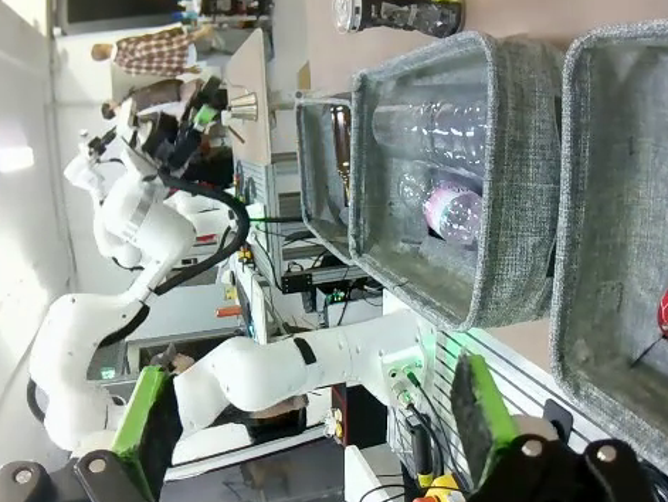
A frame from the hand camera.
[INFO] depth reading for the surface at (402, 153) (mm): 596
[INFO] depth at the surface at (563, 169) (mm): 281
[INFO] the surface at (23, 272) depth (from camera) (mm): 3578
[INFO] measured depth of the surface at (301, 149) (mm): 907
